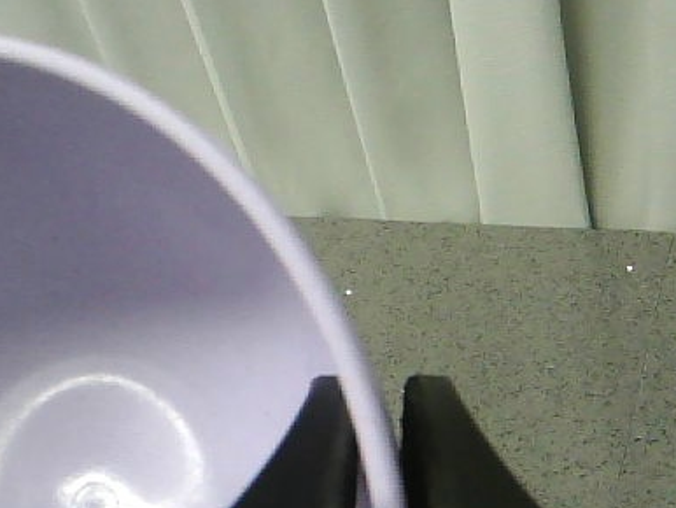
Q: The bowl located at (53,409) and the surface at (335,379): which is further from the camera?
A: bowl located at (53,409)
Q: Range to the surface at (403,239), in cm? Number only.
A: 75
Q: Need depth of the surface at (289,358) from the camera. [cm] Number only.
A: 15
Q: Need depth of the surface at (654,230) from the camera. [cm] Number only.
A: 68
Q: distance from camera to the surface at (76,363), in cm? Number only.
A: 17
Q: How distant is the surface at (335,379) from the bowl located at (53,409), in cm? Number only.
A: 8
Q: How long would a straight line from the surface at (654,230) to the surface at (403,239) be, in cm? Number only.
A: 21
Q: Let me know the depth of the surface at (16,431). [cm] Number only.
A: 17
